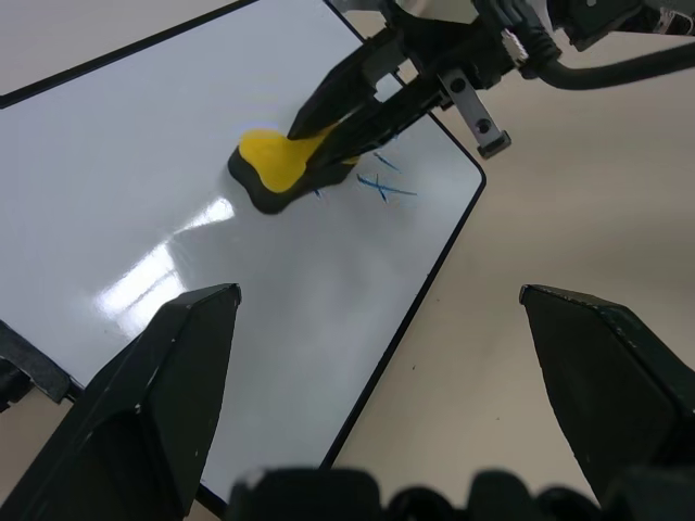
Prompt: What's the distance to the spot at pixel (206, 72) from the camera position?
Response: 22.4 centimeters

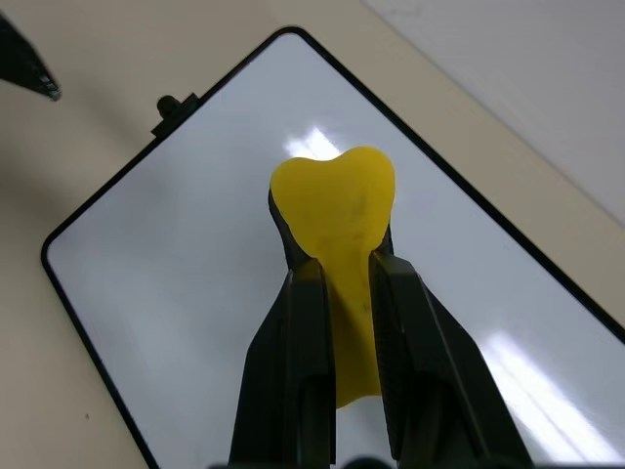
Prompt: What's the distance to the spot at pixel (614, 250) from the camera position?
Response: 18.0 centimeters

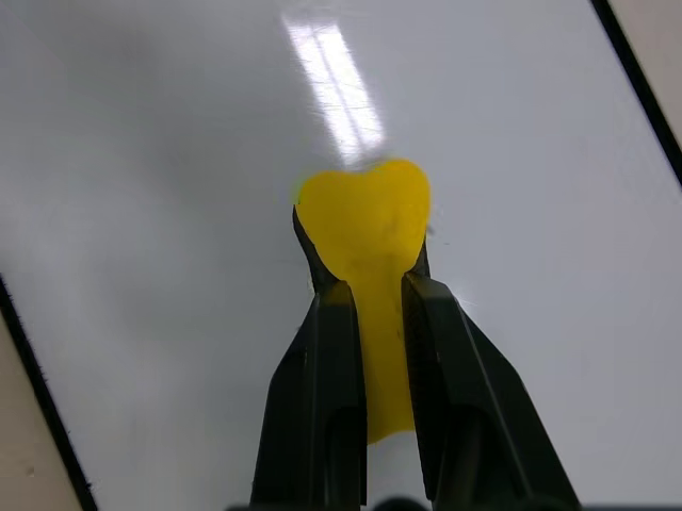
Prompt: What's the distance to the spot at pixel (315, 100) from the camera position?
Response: 13.2 centimeters

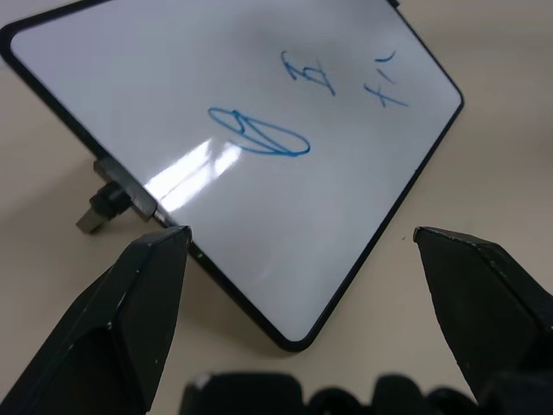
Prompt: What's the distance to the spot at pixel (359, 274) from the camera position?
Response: 21.0 centimeters

